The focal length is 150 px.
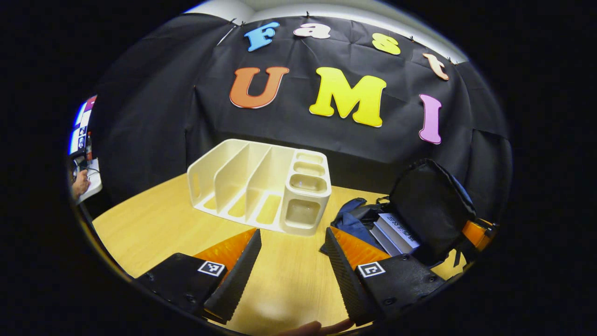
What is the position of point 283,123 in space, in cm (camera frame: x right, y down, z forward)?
(-6.6, -24.1, 64.8)

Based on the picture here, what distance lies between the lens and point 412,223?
0.890 ft

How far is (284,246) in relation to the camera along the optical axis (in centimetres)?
27.9

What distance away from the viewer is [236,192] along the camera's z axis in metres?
0.44

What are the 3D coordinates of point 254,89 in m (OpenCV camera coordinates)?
(-0.218, -0.462, 0.619)

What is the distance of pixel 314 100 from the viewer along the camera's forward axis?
613 millimetres

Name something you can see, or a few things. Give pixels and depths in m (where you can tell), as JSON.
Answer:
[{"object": "cream bookshelf", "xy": [260, 184]}, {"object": "wooden tabletop", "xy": [153, 224]}, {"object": "schoolbag", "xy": [355, 219], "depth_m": 0.369}, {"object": "screen", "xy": [79, 125]}]

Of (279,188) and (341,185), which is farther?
(341,185)

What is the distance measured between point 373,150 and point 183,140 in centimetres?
104.7

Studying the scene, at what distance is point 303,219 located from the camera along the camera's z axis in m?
0.33

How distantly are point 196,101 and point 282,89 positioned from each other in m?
0.53

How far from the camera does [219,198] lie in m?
0.33

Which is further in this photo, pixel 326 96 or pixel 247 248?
pixel 326 96

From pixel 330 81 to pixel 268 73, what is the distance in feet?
1.05

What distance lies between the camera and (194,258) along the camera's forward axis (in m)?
0.06

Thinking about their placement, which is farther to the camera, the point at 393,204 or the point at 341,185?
the point at 341,185

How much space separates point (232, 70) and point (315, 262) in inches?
39.57

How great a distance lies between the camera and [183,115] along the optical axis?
0.62 m
